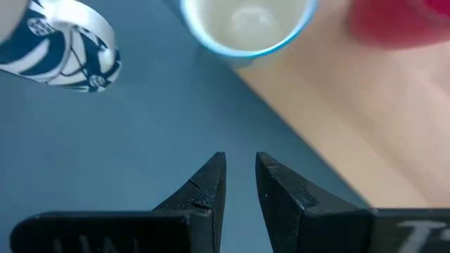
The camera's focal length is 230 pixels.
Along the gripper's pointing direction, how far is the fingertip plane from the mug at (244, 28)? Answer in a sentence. That'd be 17.8cm.
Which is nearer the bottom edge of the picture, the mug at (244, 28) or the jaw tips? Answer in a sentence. The jaw tips are closer to the bottom edge than the mug at (244, 28).
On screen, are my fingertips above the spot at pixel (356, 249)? Yes.
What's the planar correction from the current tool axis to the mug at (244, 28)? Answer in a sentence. Move 1.2cm right and 7.0cm up.
